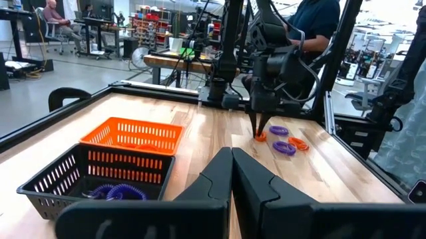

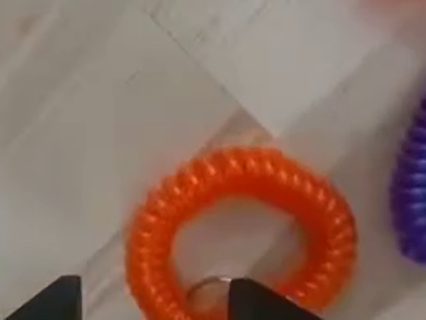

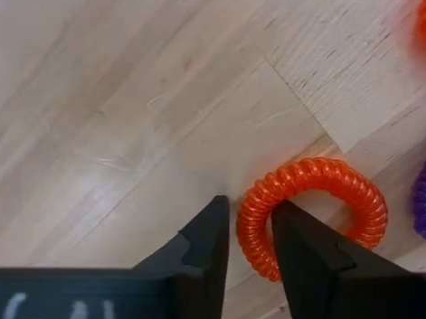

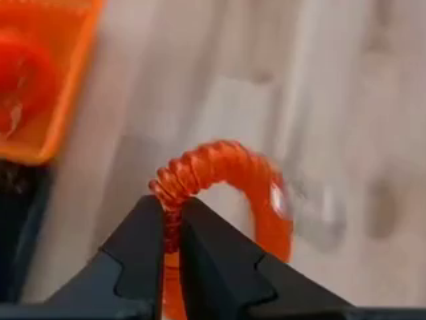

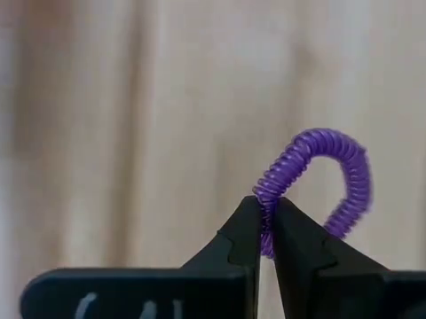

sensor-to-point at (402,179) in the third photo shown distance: 0.10 m
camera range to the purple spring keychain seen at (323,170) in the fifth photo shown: 0.18 m
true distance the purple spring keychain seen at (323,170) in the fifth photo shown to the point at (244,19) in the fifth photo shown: 0.11 m
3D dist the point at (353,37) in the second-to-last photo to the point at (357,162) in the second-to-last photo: 0.08 m
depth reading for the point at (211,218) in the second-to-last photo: 0.09 m
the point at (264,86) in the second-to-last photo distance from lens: 0.27 m
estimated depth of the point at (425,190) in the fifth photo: 0.18 m
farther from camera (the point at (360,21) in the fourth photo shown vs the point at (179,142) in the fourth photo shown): the point at (360,21) in the fourth photo shown
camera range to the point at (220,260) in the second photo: 0.14 m
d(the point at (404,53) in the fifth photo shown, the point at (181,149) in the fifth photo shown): 0.16 m
